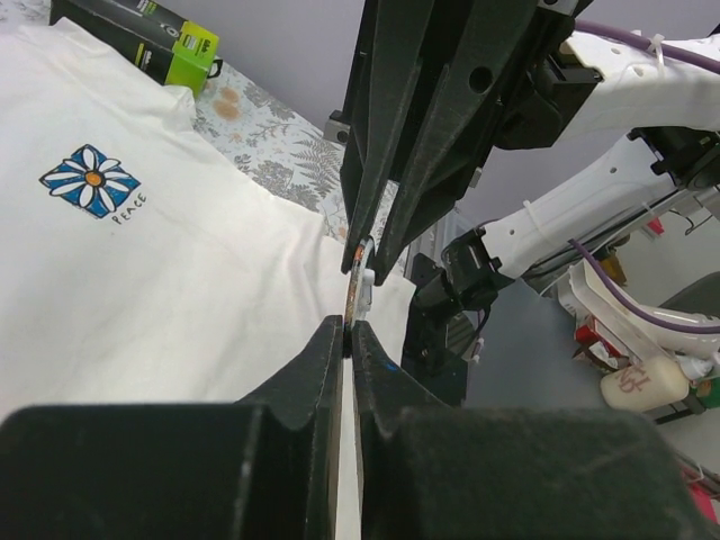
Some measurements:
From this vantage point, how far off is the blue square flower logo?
approx. 453 millimetres
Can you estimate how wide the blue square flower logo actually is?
approx. 73 millimetres
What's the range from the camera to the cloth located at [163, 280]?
approx. 439 millimetres
